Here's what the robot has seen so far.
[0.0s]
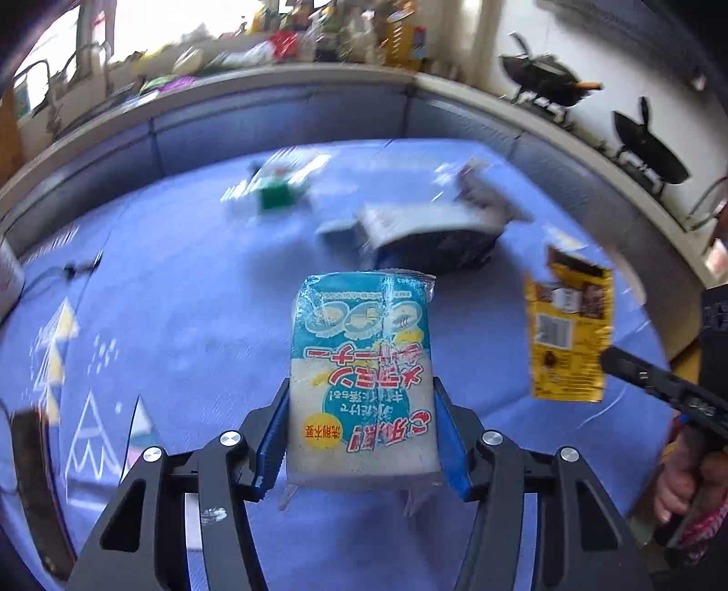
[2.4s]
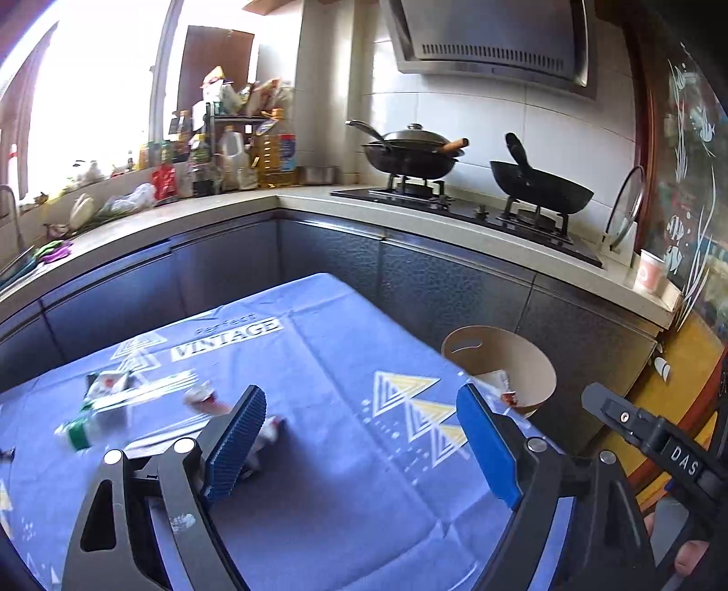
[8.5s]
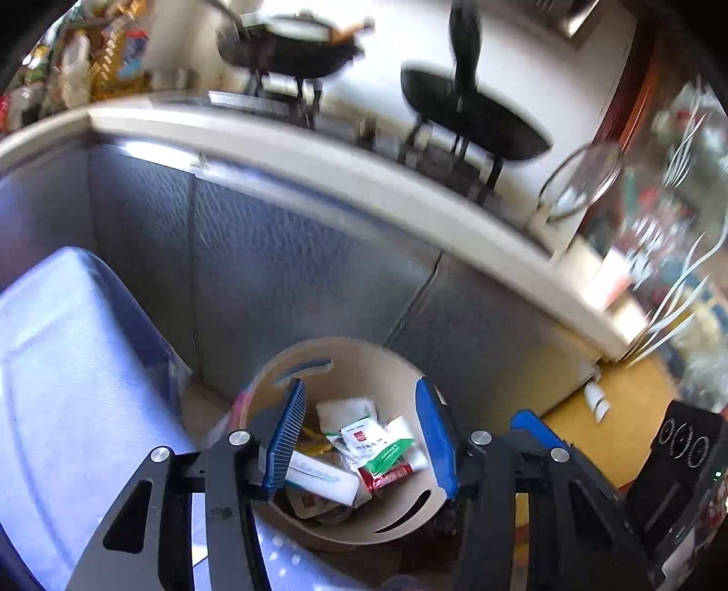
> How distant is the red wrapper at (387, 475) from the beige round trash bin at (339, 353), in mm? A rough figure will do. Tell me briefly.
Approximately 149 mm.
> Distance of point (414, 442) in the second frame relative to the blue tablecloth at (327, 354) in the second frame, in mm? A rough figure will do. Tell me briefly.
They're about 161 mm apart.
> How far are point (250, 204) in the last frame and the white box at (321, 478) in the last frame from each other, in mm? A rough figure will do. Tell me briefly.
The distance is about 342 mm.
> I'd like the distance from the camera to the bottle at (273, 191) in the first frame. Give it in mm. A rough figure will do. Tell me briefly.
About 197 mm.
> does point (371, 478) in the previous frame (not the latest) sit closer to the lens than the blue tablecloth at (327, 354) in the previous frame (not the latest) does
yes
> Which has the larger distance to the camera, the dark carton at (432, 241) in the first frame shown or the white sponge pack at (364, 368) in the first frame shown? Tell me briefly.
The dark carton lies farther out.
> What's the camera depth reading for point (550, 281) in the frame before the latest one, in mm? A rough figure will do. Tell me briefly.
Point (550, 281) in the frame before the latest one sits about 485 mm away.
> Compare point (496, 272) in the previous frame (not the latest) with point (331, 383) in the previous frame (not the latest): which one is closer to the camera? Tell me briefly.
Should be point (331, 383) in the previous frame (not the latest).
